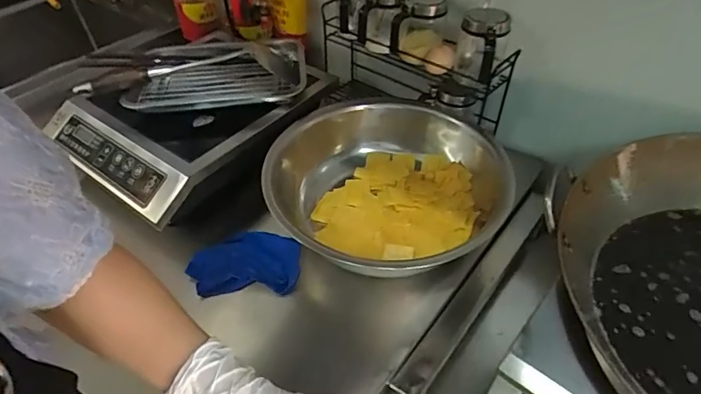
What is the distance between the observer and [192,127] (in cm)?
76.5

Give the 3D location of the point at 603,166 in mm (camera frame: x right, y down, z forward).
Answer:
(311, -37, 551)

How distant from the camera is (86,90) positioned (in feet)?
2.438

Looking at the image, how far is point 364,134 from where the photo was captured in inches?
32.09

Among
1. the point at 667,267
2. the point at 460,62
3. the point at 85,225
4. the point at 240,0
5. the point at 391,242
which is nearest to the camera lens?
the point at 85,225

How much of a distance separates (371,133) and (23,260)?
62.1 cm

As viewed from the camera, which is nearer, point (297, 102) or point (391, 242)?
point (391, 242)

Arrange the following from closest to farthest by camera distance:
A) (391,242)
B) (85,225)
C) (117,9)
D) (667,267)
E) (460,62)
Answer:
1. (85,225)
2. (667,267)
3. (391,242)
4. (460,62)
5. (117,9)

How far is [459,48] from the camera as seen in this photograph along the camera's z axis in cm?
76.4

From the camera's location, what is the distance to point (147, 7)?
1.276 metres

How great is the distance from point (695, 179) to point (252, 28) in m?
0.861

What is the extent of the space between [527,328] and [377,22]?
0.594 meters

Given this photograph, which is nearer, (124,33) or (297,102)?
(297,102)

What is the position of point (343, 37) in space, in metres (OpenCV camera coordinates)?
(-0.014, -0.310, 0.872)

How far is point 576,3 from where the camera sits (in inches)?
26.21

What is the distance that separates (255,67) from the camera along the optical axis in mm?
803

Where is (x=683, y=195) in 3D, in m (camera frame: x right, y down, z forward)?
(0.439, -0.002, 0.590)

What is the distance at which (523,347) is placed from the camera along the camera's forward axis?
497mm

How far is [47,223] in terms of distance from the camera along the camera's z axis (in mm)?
258

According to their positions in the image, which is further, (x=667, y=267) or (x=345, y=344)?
(x=345, y=344)

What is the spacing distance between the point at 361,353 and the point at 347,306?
0.078 m

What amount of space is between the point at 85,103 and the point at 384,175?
0.542 metres

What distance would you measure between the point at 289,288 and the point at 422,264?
20.4cm
